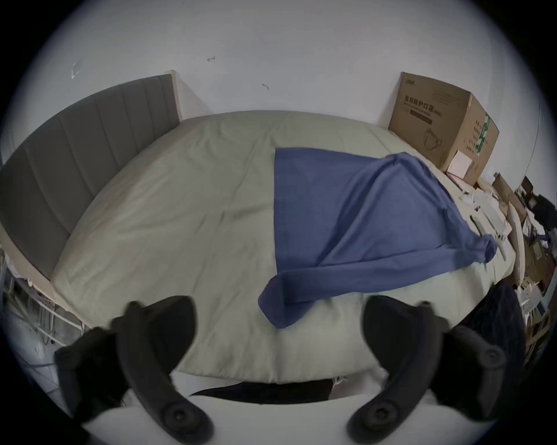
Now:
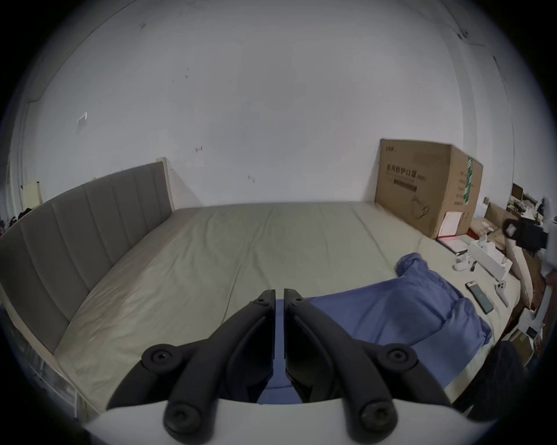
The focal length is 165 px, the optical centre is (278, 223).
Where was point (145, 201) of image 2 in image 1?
[154, 107]
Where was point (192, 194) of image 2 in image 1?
[202, 101]
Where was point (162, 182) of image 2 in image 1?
[170, 91]
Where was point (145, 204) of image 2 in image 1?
[154, 110]
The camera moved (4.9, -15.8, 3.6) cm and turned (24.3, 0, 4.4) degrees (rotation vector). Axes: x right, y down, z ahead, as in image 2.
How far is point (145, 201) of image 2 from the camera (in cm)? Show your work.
Same point in image 1: (154, 107)
Lens distortion: too large to triangulate
Depth ≈ 73.1 cm
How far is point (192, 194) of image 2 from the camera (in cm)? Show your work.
Same point in image 1: (202, 101)
Lens distortion: too large to triangulate
Depth ≈ 102.2 cm
